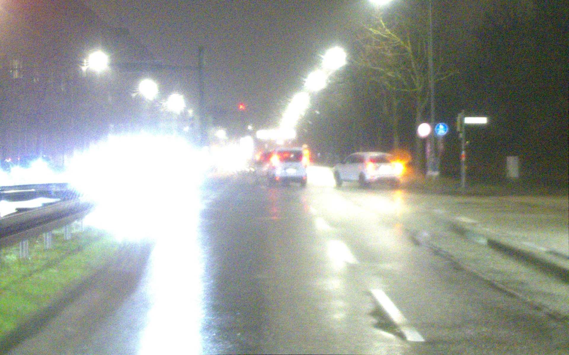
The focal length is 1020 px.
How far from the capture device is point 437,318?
32.1ft

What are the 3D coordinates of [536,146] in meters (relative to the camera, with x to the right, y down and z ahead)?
(15.61, -1.66, 62.45)

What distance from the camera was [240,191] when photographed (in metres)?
42.4

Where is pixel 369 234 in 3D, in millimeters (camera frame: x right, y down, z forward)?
(1662, 1153, 19370)

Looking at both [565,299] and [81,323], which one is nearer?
[81,323]

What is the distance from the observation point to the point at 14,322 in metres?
8.33

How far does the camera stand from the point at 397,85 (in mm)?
59951

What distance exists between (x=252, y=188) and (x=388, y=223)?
66.7 ft

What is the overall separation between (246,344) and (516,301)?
383 cm

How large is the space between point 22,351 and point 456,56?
4965cm

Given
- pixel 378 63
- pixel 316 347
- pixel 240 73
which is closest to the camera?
pixel 316 347

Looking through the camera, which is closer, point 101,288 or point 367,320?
point 367,320

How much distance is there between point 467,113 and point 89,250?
134 ft

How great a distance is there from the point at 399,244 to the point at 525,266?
11.1ft

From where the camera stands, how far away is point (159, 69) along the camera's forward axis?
4557 centimetres

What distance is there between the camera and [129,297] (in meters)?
11.0

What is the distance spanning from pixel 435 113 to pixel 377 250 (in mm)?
37406

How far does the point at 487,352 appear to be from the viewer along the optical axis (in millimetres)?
8039

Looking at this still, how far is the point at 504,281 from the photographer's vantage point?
1243 centimetres

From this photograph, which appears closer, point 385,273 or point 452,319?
point 452,319

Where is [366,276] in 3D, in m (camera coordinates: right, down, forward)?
(1.07, 1.31, 12.98)

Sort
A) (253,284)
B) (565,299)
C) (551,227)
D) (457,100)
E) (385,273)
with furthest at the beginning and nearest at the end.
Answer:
(457,100)
(551,227)
(385,273)
(253,284)
(565,299)

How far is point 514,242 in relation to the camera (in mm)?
17236
